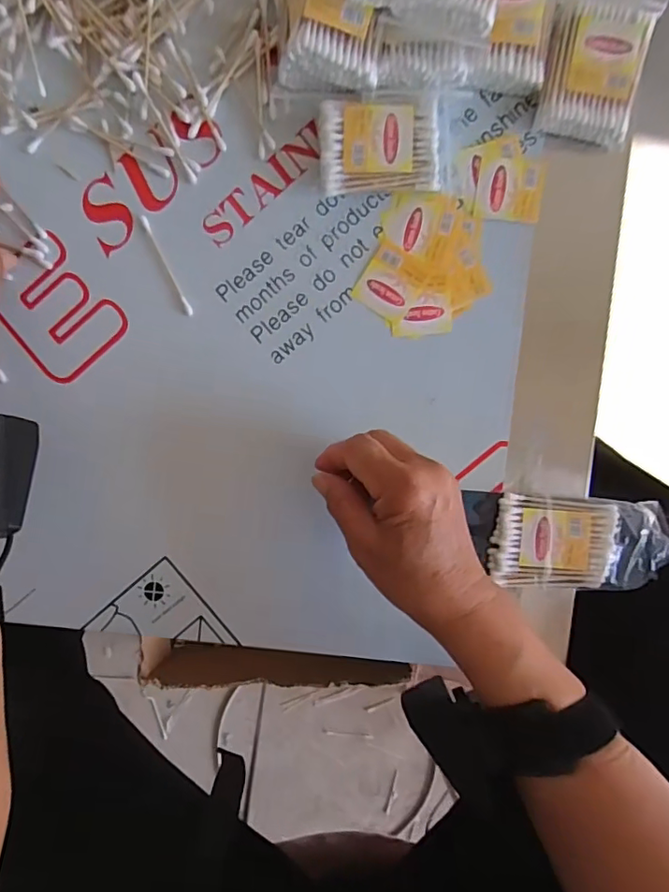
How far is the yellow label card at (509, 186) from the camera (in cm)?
35.1
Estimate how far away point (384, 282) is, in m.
0.356
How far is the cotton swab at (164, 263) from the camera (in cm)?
36.4
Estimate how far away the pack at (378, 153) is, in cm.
34.4
